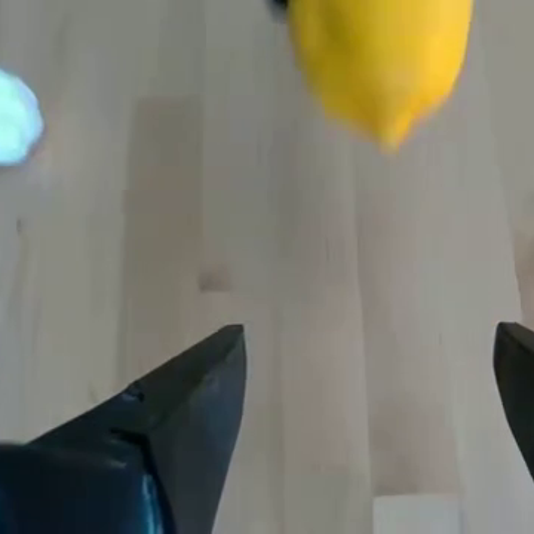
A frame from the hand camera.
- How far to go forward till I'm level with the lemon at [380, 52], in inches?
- 1.4 inches
